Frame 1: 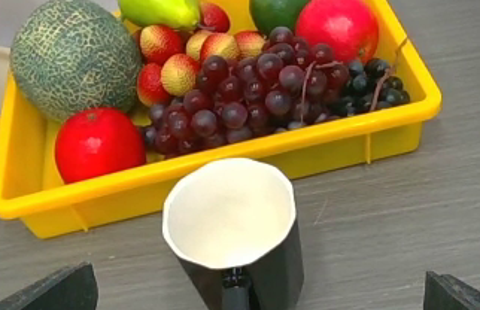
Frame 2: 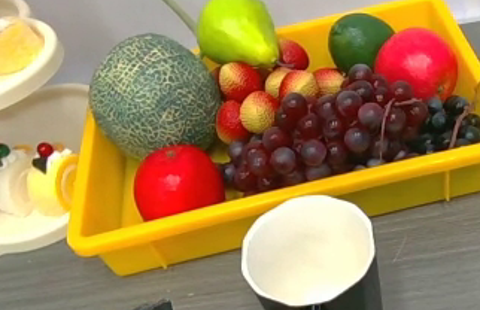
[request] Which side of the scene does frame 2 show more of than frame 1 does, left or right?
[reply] left
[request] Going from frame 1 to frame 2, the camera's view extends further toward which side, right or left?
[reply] left
